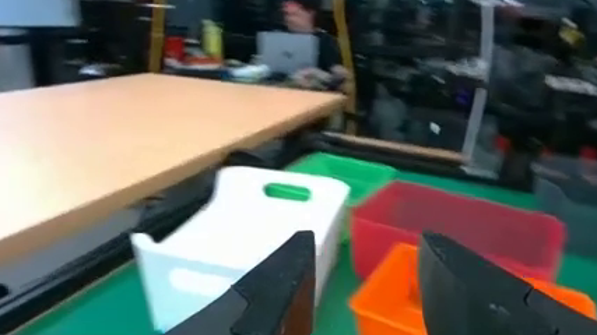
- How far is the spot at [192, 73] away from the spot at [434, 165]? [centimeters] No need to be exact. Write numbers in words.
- one hundred seventy-eight centimetres
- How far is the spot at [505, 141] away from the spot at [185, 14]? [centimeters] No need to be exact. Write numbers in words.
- three hundred thirty-seven centimetres
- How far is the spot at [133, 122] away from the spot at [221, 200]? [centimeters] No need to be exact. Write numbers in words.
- fifty-two centimetres
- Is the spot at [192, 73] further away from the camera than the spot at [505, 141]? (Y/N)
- Y
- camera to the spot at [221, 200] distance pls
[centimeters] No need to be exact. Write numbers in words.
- forty-eight centimetres
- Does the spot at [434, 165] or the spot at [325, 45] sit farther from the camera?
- the spot at [325, 45]
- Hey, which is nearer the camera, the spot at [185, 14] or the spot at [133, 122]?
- the spot at [133, 122]
